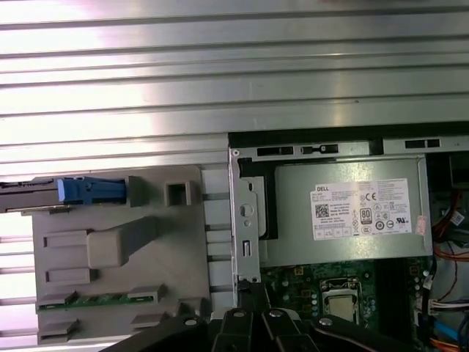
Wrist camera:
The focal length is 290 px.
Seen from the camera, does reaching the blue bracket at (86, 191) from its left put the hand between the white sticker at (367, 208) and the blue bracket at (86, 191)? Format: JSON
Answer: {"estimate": "no"}
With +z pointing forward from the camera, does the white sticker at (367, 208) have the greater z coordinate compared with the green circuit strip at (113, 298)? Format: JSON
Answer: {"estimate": "no"}
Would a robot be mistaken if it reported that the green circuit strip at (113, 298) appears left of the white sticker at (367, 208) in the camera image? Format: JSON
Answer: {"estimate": "no"}
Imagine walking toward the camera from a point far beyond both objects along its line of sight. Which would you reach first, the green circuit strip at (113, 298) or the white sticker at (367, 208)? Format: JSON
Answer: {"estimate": "the green circuit strip"}
